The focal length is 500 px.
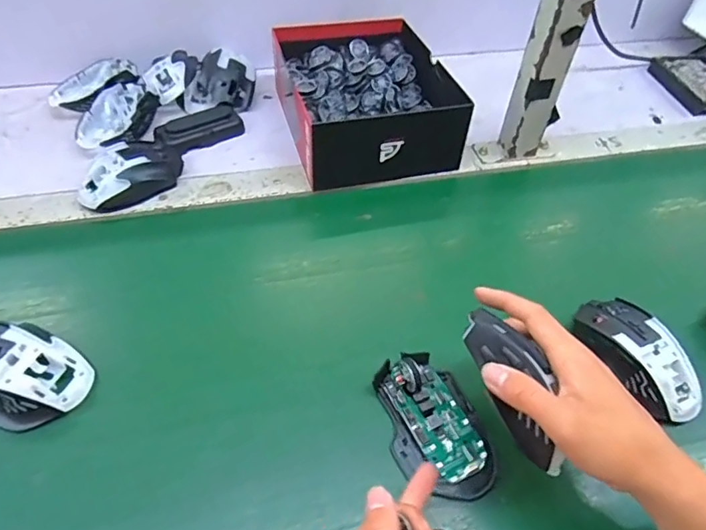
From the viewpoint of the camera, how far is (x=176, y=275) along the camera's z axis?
479 millimetres

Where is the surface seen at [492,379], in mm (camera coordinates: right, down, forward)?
(91, 74, 326)

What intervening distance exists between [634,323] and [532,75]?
28.7 cm

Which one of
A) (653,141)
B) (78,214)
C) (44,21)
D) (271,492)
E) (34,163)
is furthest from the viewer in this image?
(44,21)

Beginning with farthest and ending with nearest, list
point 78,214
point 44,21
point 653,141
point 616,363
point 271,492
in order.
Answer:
point 44,21 > point 653,141 > point 78,214 > point 616,363 > point 271,492

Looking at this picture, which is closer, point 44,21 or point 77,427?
point 77,427

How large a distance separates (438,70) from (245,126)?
257 millimetres

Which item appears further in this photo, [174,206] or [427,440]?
[174,206]

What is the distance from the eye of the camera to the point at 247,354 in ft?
1.464

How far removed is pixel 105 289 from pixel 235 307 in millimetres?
120

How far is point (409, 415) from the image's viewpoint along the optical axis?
1.282ft

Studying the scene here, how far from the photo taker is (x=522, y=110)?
1.915 ft

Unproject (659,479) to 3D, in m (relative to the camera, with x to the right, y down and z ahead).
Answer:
(0.173, 0.121, 0.284)

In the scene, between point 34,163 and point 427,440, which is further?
point 34,163

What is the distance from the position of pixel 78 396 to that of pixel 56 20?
0.658 m

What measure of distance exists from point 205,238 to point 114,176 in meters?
0.127

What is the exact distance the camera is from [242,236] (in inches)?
20.61

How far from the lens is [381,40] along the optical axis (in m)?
0.676

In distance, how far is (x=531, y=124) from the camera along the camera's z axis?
0.588 m

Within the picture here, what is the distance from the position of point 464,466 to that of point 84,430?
28.7 cm

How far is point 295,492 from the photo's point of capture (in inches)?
14.29

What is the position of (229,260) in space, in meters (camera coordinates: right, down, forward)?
(-0.124, -0.005, 0.502)

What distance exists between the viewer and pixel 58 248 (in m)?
0.501
